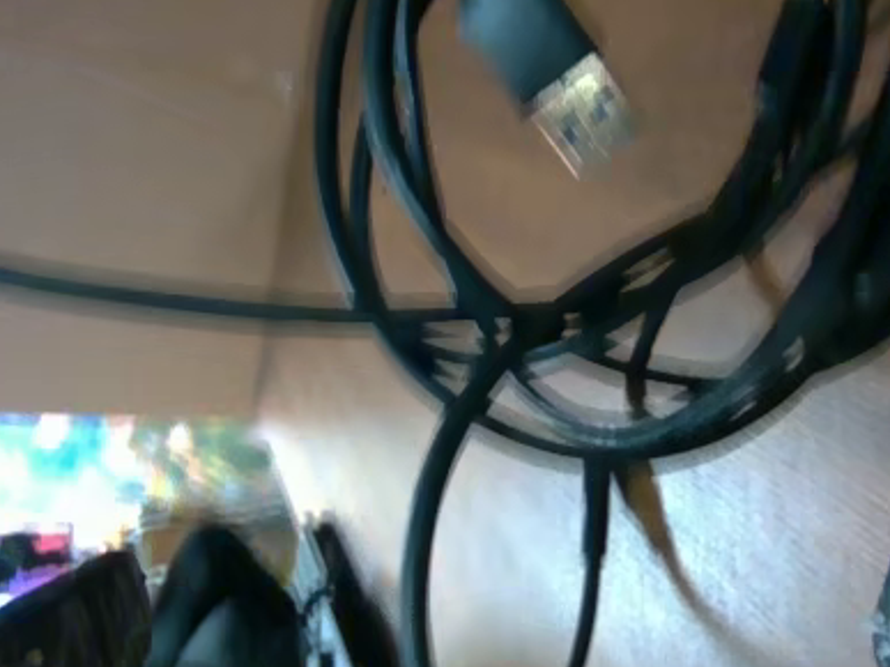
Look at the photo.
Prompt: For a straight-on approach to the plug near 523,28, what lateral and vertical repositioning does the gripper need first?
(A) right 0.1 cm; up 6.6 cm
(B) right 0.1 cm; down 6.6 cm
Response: A

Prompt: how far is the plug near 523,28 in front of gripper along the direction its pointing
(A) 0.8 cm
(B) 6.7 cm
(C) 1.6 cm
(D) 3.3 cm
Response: B

